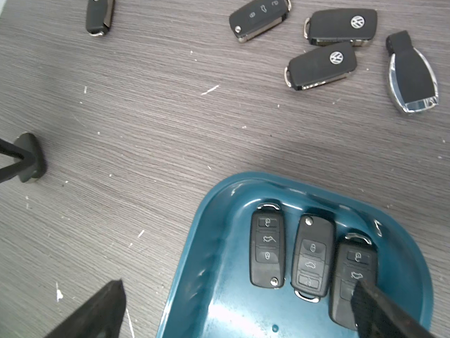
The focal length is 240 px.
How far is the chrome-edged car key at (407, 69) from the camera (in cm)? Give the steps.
Real size ≈ 7.4 cm
Endpoints: (396, 32), (420, 111)
Size in pixels = √((420 − 396)² + (111 − 32)²) = 83 px
Depth = focal length × real size ÷ size in pixels = 240 × 7.4 ÷ 83 = 21.4 cm
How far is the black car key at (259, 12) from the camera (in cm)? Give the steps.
Real size ≈ 3.6 cm
Endpoints: (253, 0), (268, 29)
Size in pixels = √((268 − 253)² + (29 − 0)²) = 33 px
Depth = focal length × real size ÷ size in pixels = 240 × 3.6 ÷ 33 = 26.2 cm
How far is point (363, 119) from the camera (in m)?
0.231
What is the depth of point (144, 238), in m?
0.271
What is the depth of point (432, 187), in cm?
20.6
